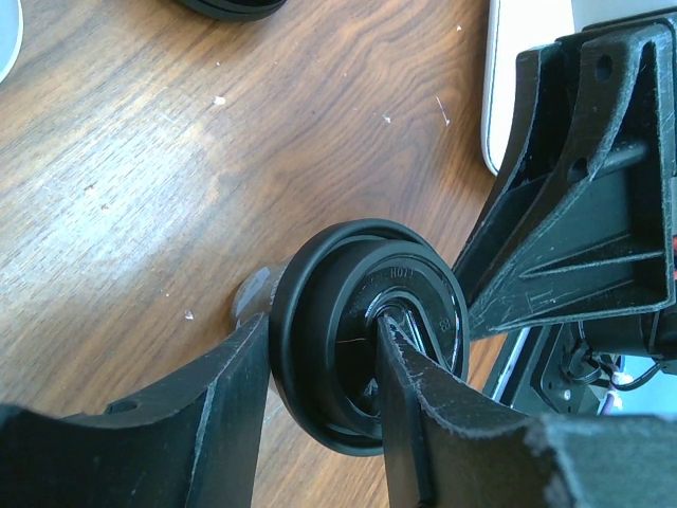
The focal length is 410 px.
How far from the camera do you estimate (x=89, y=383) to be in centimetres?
18.4

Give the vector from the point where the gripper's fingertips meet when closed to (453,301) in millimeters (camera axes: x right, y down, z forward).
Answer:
(51, -7, 17)

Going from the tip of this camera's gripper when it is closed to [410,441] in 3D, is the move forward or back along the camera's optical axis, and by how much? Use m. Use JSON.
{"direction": "back", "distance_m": 0.077}

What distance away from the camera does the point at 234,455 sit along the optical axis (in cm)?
9.1

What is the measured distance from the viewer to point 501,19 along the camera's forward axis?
325mm

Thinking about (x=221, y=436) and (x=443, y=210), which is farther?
(x=443, y=210)

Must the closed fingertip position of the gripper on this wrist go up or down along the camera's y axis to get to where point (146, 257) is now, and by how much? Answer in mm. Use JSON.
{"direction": "up", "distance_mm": 24}

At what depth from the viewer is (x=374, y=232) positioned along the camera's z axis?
0.158 m

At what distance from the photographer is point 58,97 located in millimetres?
182

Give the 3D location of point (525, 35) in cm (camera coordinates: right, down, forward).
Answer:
(14.9, -18.4, 33.9)

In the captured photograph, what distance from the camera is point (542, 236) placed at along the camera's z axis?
154mm

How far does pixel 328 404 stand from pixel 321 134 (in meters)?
0.176

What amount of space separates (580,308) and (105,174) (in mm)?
218

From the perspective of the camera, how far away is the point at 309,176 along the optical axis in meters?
0.253

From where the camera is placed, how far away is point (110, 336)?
0.623 feet

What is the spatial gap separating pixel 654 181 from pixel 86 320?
9.13 inches

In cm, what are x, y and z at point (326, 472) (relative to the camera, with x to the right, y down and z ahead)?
(-1.2, 13.2, 25.1)

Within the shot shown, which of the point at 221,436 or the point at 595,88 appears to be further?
the point at 595,88

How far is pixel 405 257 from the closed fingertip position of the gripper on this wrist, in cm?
3.9

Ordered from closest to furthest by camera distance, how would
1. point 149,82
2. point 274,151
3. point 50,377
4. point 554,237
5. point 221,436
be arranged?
point 221,436, point 554,237, point 50,377, point 149,82, point 274,151

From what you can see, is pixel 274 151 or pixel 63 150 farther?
pixel 274 151

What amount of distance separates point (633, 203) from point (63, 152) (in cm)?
23.4

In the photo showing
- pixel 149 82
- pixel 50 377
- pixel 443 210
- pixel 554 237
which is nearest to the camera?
pixel 554 237

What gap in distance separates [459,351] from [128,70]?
20.2cm

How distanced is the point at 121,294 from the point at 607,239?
0.211m

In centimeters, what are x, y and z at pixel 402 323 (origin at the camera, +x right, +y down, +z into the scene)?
(2.1, 2.4, 15.2)

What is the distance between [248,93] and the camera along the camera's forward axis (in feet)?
0.762
